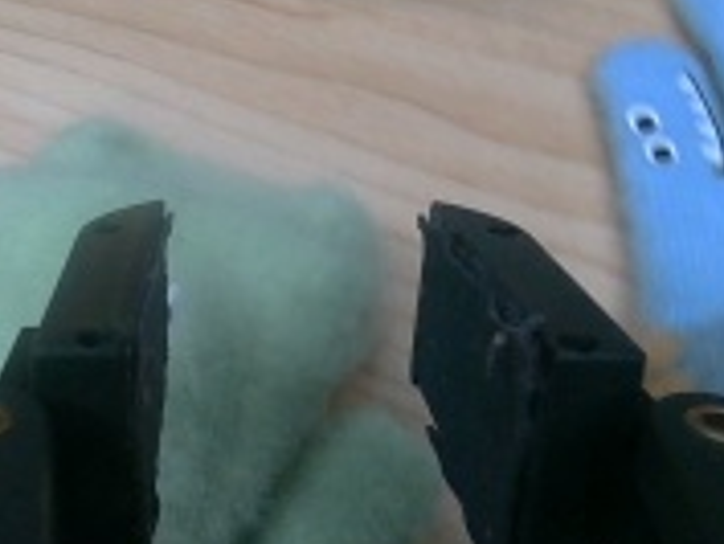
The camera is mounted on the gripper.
Operator: How far away from the viewer does the point at (476,2) sit?
Robot: 7.5 inches or so.
Operator: Along the viewing direction, how far away is the point at (227,165)?
Robot: Looks like 6.6 inches.
Operator: Distance of the point at (308,161) from camera < 3 inches?
Robot: No.
Operator: Is the gap between the camera and the point at (423,124) smaller than 5 inches?
Robot: No.
Operator: Let me know the depth of the point at (611,87).
Robot: Depth: 6.8 inches.
Operator: How far is the point at (280,47) from me, looking through this camera?
Robot: Roughly 7.2 inches from the viewpoint.
Operator: need distance the point at (611,87) to the point at (423,124)
Robot: Around 1.4 inches, point to point.
